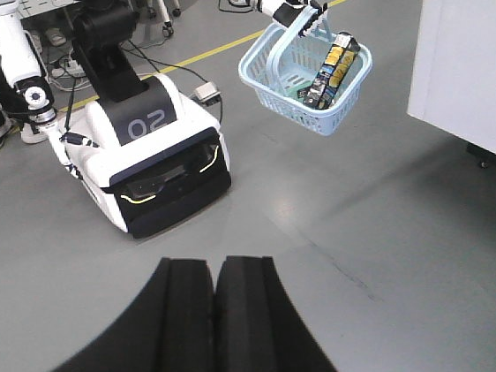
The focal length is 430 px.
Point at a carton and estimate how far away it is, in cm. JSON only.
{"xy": [337, 63], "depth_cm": 104.8}
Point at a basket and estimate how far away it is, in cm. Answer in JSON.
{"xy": [311, 117], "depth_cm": 107.2}
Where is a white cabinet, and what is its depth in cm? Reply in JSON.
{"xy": [464, 64], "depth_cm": 95.9}
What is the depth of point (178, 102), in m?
1.37
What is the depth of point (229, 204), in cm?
148.7
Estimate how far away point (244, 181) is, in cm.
156.5
